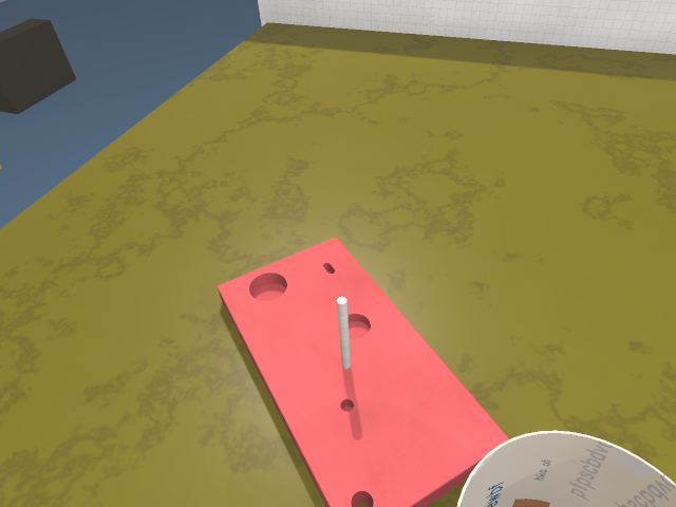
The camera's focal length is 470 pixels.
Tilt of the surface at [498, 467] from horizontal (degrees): 85
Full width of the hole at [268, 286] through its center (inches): 1.1
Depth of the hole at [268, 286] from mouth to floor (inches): 0.5
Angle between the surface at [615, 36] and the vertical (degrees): 0
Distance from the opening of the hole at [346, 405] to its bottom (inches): 0.3
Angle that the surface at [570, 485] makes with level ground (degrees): 84
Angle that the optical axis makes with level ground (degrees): 44
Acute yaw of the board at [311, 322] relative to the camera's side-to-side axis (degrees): 61
